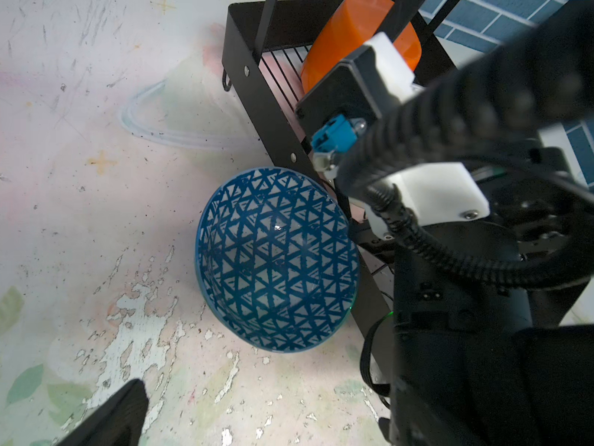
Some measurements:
distance from pixel [458, 256] to pixel [127, 175] (centimetres): 26.6
sensor-to-pixel [257, 381] distance (centimetres): 21.5
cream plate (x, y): no cream plate in view
the blue triangle-patterned bowl z-depth (centimetres): 21.2
